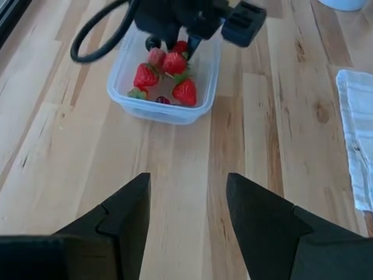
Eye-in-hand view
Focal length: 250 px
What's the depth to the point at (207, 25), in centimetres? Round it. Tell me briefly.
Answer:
Looking through the camera, the point at (207, 25) is about 24 cm away.
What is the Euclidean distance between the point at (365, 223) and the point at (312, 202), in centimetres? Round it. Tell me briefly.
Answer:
The Euclidean distance from the point at (365, 223) to the point at (312, 202) measures 6 cm.
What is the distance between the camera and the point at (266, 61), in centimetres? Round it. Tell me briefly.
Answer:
The point at (266, 61) is at a depth of 39 cm.
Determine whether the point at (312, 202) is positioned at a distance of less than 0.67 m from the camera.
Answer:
yes
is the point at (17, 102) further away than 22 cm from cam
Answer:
yes
